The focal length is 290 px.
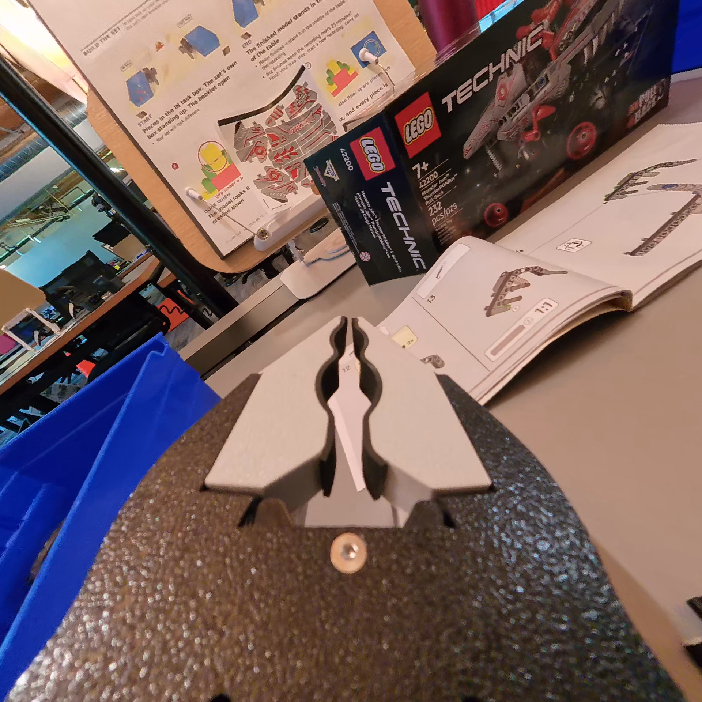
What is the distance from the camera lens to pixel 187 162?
0.308 metres

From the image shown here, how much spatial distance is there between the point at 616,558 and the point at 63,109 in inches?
266.22

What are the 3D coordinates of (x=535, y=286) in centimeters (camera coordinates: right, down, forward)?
(11.3, -4.0, 18.0)

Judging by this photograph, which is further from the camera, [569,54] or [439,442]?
[569,54]

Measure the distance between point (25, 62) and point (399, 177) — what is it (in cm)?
554.6

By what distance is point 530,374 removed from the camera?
17.4cm

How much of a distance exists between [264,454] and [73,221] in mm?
6718

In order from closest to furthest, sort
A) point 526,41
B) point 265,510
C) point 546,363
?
1. point 265,510
2. point 546,363
3. point 526,41

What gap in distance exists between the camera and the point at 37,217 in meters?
4.761

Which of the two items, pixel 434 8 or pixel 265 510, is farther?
pixel 434 8

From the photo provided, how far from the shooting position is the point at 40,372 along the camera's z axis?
5.095 ft

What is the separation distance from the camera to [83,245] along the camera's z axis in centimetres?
449.5

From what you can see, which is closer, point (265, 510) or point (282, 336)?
point (265, 510)

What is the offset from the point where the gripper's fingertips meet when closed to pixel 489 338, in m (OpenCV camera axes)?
(0.087, 0.006, 0.034)

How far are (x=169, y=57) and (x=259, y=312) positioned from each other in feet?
0.955

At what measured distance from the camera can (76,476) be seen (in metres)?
0.304

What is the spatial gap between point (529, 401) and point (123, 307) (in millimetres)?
2069

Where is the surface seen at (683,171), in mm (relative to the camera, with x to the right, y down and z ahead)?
(243, -131, 215)

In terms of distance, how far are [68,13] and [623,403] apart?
0.557m

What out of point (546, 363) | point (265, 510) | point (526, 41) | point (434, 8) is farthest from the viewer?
point (434, 8)

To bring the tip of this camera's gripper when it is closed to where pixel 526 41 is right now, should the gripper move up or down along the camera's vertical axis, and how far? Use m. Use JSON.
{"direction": "up", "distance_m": 0.211}

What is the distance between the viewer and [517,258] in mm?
205

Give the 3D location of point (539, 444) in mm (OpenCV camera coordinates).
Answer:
(95, 47, 147)

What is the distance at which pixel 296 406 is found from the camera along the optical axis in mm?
84

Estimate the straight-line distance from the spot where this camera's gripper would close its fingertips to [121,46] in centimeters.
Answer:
39.1

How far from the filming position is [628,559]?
4.25 inches

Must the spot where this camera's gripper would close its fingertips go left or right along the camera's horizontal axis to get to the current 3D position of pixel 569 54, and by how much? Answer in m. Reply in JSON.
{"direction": "right", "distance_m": 0.169}
